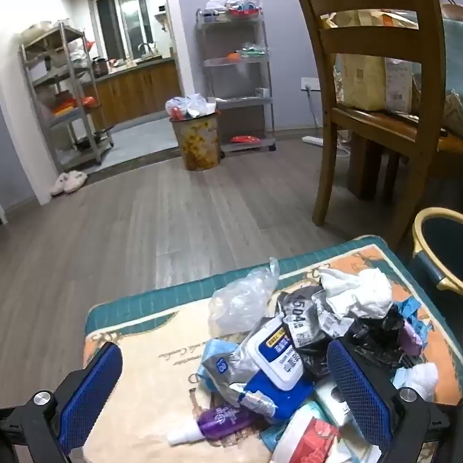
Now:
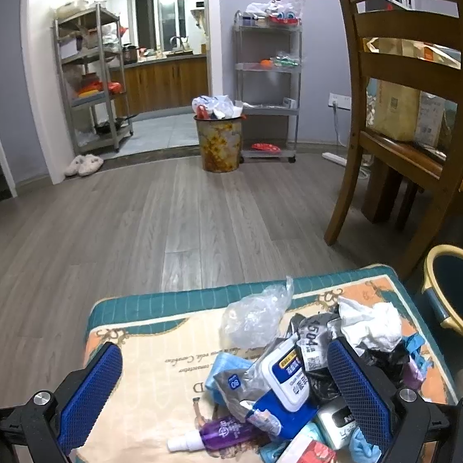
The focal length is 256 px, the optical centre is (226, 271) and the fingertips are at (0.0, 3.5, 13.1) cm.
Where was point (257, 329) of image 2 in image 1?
[243, 312]
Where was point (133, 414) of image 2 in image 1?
[134, 412]
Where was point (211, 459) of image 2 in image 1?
[214, 448]
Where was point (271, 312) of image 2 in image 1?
[256, 294]
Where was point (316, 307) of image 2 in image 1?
[304, 285]
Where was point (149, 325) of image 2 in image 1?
[141, 323]
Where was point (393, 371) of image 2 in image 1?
[388, 338]
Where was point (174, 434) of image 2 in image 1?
[174, 427]
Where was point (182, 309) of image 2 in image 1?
[171, 304]
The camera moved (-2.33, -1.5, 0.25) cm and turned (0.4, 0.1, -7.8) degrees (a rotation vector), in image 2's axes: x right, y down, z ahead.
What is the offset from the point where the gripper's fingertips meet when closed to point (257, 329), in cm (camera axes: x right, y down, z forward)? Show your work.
In image 1: (243, 312)
Lens distortion: too large to triangulate
Depth by eye ≈ 29.2 cm
Right of the camera ≈ 3.7 cm
Down from the camera ≈ 6.8 cm
From the fingertips = (right, down, depth) − fingertips = (3.7, 6.8, 29.2) − (0.0, 3.5, 13.1) = (3.7, 3.3, 16.1) cm
Between the fingers? no
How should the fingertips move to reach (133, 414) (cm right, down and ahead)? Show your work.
In image 1: (134, 412)
Lens distortion: too large to triangulate
Depth by eye ≈ 24.9 cm
Right of the camera ≈ -10.8 cm
Down from the camera ≈ 16.7 cm
From the fingertips = (right, down, depth) − fingertips = (-10.8, 16.7, 24.9) − (0.0, 3.5, 13.1) = (-10.8, 13.2, 11.8) cm
Between the fingers? no
